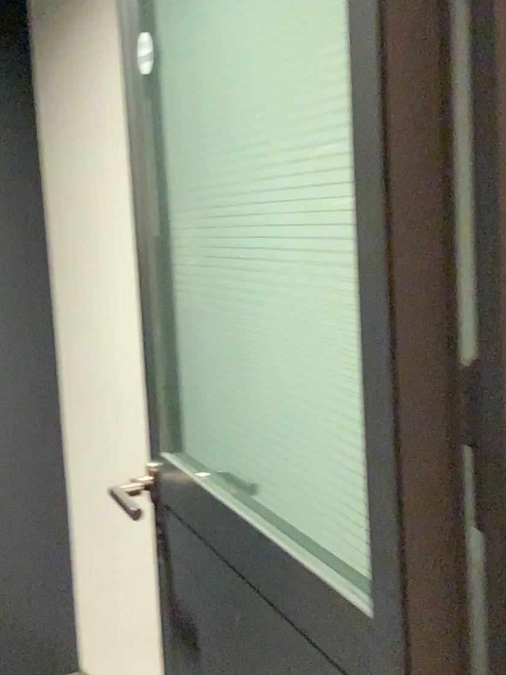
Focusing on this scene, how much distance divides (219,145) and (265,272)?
0.64 feet

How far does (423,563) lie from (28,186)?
238 centimetres

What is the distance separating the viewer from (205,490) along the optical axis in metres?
1.32

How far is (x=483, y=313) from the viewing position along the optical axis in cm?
77

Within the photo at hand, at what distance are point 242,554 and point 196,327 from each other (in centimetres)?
31

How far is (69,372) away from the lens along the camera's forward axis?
2954 mm

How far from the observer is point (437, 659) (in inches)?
34.2

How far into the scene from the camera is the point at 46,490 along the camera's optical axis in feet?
10.1

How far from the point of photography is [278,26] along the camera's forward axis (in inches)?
38.4

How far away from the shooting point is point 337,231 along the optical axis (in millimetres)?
894

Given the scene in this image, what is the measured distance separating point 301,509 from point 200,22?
0.60m

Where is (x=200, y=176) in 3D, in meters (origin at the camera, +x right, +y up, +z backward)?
(-0.07, 0.21, -1.24)

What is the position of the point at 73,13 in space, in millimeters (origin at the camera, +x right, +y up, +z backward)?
(-467, 845, -2518)

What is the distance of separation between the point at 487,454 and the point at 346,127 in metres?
0.31

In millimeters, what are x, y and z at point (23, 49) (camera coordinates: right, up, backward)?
(-698, 876, -2944)

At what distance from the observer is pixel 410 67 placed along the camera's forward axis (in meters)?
0.80

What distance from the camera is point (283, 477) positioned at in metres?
1.08
